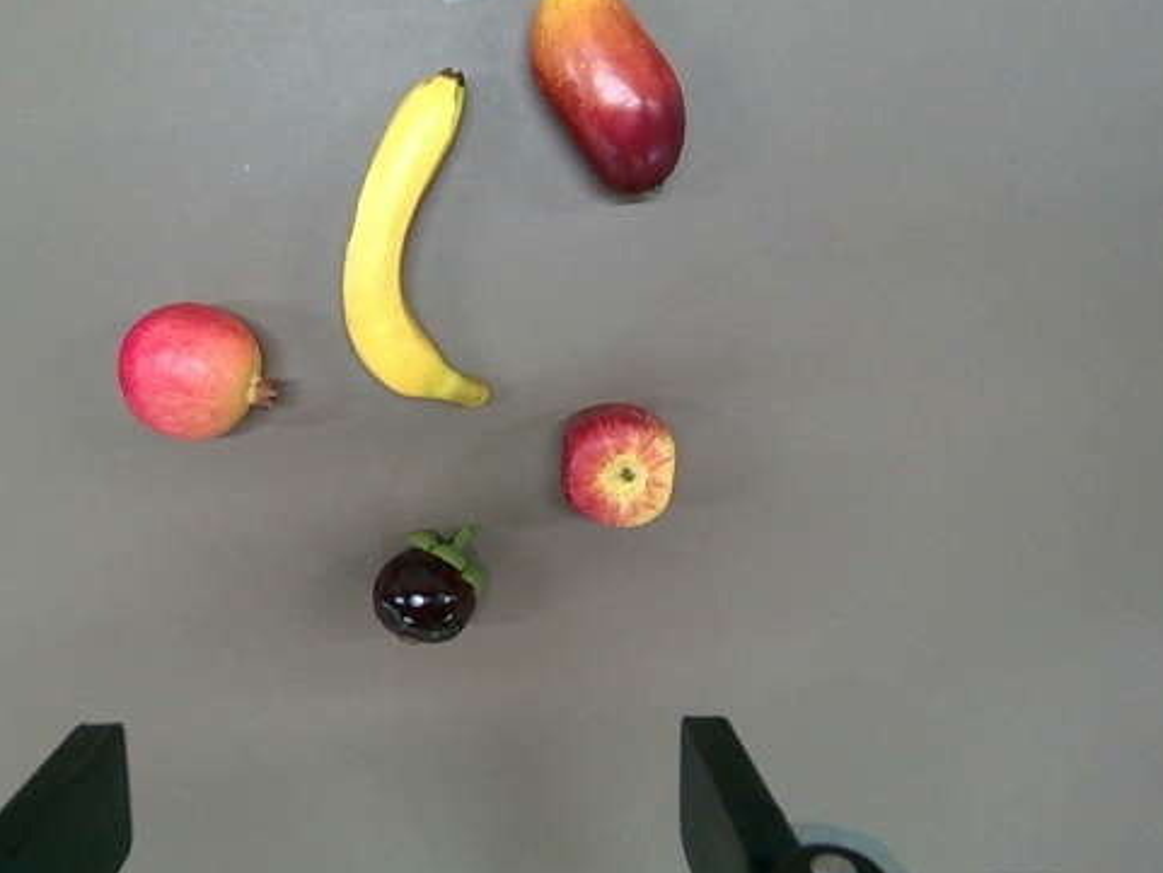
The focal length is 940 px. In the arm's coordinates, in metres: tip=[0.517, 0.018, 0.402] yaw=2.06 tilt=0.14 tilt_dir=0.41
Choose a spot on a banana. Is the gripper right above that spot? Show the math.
Banana: pixel (395, 347)
Where the gripper would land: (458, 338)
Error right in the picture ~ -0.034 m
Error up in the picture ~ 0.001 m
Picture right, in the arm's axes = (cos(yaw), sin(yaw)) = (cos(2.06), sin(2.06)) = (-0.470, 0.883)
Picture up, in the arm's axes = (-sin(yaw), cos(yaw)) = (-0.883, -0.470)
Move = error right * picture right + error up * picture up = -0.034 * (-0.470, 0.883) + 0.001 * (-0.883, -0.470) = (0.015, -0.030) m
Goal = tip + move = (0.517, 0.018) + (0.015, -0.030) = (0.532, -0.012) m
Distance to move = sqrt(0.015**2 + (-0.030)**2) = 0.034 m
Lined up (within 0.02 m)? 0.034 >= 0.02, so no
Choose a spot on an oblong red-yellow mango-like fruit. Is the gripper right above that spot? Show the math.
Oblong red-yellow mango-like fruit: pixel (603, 76)
Where the gripper would land: (458, 338)
Error right in the picture ~ 0.078 m
Error up in the picture ~ 0.143 m
Picture right, in the arm's axes = (cos(yaw), sin(yaw)) = (cos(2.06), sin(2.06)) = (-0.470, 0.883)
Picture up, in the arm's axes = (-sin(yaw), cos(yaw)) = (-0.883, -0.470)
Move = error right * picture right + error up * picture up = 0.078 * (-0.470, 0.883) + 0.143 * (-0.883, -0.470) = (-0.163, 0.002) m
Goal = tip + move = (0.517, 0.018) + (-0.163, 0.002) = (0.354, 0.020) m
Distance to move = sqrt((-0.163)**2 + 0.002**2) = 0.163 m
Lined up (within 0.02 m)? 0.163 >= 0.02, so no
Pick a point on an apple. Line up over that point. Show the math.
Apple: pixel (620, 448)
Where the gripper would land: (458, 338)
Error right in the picture ~ 0.088 m
Error up in the picture ~ -0.052 m
Picture right, in the arm's axes = (cos(yaw), sin(yaw)) = (cos(2.06), sin(2.06)) = (-0.470, 0.883)
Picture up, in the arm's axes = (-sin(yaw), cos(yaw)) = (-0.883, -0.470)
Move = error right * picture right + error up * picture up = 0.088 * (-0.470, 0.883) + (-0.052) * (-0.883, -0.470) = (0.005, 0.102) m
Goal = tip + move = (0.517, 0.018) + (0.005, 0.102) = (0.522, 0.120) m
Distance to move = sqrt(0.005**2 + 0.102**2) = 0.102 m
Lined up to begin with (within 0.02 m)? 0.102 >= 0.02, so no
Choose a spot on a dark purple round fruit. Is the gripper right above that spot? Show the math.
Dark purple round fruit: pixel (421, 596)
Where the gripper would land: (458, 338)
Error right in the picture ~ -0.024 m
Error up in the picture ~ -0.143 m
Picture right, in the arm's axes = (cos(yaw), sin(yaw)) = (cos(2.06), sin(2.06)) = (-0.470, 0.883)
Picture up, in the arm's axes = (-sin(yaw), cos(yaw)) = (-0.883, -0.470)
Move = error right * picture right + error up * picture up = -0.024 * (-0.470, 0.883) + (-0.143) * (-0.883, -0.470) = (0.138, 0.046) m
Goal = tip + move = (0.517, 0.018) + (0.138, 0.046) = (0.655, 0.064) m
Distance to move = sqrt(0.138**2 + 0.046**2) = 0.145 m
Lined up (within 0.02 m)? 0.145 >= 0.02, so no
